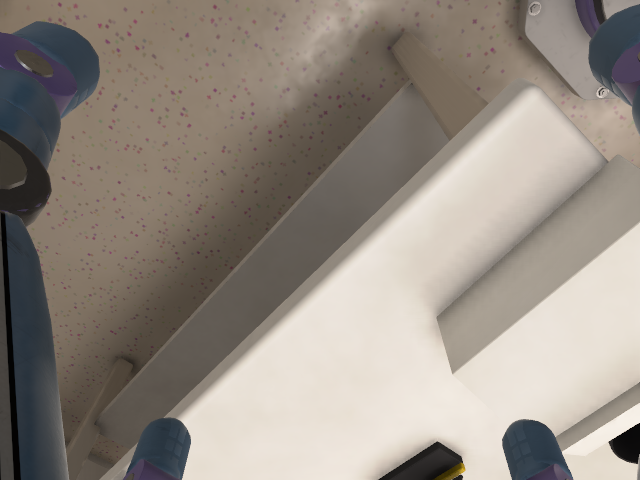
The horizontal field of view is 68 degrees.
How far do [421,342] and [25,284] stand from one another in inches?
18.75

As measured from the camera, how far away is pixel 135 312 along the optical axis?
4.754 ft

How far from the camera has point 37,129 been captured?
9.4cm

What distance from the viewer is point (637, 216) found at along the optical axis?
0.35 m

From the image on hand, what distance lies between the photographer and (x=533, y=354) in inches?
15.41

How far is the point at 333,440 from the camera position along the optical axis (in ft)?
1.94

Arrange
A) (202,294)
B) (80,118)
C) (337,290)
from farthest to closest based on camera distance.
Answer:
(202,294) → (80,118) → (337,290)

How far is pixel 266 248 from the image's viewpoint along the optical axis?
102.9 centimetres

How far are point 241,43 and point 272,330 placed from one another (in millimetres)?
774

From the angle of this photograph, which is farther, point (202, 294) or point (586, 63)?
point (202, 294)

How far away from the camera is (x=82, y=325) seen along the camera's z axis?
4.859 feet

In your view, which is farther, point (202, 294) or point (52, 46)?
point (202, 294)

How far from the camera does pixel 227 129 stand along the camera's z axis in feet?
3.80

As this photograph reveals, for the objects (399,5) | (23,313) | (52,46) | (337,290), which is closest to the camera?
(23,313)

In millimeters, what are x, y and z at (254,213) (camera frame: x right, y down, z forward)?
(-174, -70, 1269)

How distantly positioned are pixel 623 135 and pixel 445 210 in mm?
957

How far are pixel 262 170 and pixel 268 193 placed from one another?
64 mm

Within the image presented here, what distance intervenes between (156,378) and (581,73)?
1.24 m

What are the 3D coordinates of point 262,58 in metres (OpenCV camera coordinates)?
(-0.129, -0.408, 1.073)

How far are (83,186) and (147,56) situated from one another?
0.39 m

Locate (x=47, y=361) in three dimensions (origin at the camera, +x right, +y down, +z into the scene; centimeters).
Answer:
(-3.7, 1.6, 6.5)

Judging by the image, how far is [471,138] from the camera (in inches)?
15.94

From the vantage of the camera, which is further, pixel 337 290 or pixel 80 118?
pixel 80 118
